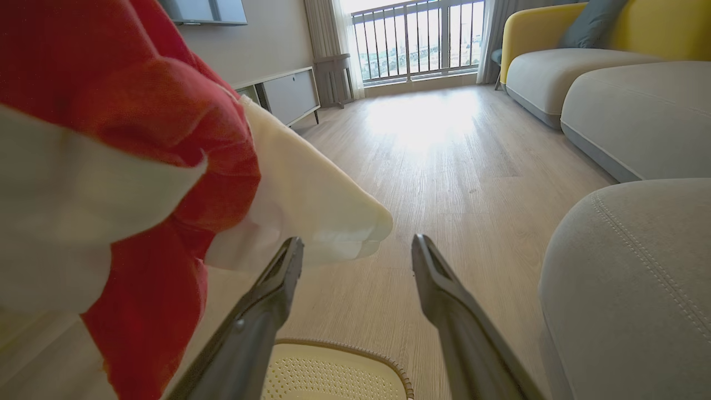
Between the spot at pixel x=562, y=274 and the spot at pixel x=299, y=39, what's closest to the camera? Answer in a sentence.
The spot at pixel x=562, y=274 is the nearer one.
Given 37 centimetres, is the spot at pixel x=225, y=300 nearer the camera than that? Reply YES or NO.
NO
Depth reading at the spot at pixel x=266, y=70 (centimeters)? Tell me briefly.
247.2 centimetres from the camera.
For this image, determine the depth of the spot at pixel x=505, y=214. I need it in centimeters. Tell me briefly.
Maybe 96.6 centimetres.
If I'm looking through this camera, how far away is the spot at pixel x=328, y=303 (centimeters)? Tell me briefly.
Roughly 75.7 centimetres.
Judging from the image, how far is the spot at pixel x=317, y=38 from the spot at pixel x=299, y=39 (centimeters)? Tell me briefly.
28.4 centimetres or so.
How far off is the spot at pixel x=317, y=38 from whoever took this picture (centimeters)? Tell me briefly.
Roughly 326.1 centimetres from the viewpoint.
